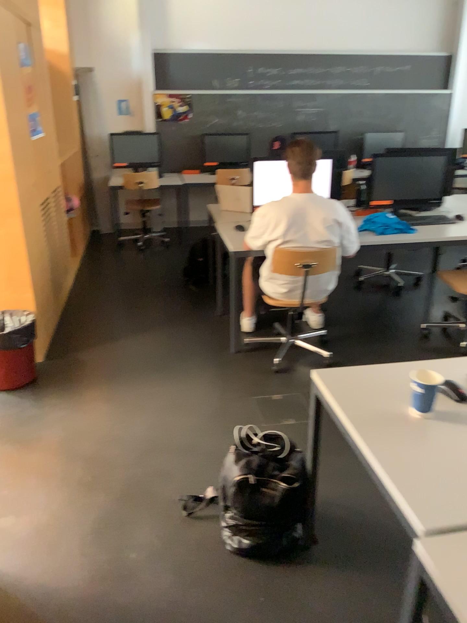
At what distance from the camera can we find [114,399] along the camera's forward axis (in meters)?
2.86

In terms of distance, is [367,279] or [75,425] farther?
[367,279]

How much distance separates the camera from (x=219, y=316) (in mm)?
3988

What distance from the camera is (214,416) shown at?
107 inches

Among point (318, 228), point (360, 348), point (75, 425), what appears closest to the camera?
point (75, 425)

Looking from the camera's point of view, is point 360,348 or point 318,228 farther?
point 360,348

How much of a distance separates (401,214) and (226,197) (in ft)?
6.02

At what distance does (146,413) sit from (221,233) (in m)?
2.19

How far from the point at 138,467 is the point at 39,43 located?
108 inches

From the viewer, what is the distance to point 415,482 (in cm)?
118

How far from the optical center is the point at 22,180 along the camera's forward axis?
2883 millimetres

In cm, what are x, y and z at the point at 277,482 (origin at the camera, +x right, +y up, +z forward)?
(15, -61, 179)

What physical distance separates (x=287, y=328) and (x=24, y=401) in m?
1.71

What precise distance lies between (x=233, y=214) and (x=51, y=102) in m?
1.71

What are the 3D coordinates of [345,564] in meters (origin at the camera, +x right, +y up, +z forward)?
(0.40, -0.92, 1.83)

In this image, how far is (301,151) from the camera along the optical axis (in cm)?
387

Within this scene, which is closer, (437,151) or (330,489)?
(330,489)

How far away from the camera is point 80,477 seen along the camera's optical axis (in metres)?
2.28

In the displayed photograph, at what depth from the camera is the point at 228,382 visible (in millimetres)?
3037

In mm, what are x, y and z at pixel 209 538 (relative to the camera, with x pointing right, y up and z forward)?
(-88, -877, 1947)

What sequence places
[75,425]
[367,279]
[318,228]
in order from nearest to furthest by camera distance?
[75,425] < [318,228] < [367,279]

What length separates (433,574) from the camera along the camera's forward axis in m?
0.97

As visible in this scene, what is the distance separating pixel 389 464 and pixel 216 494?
1.04 m
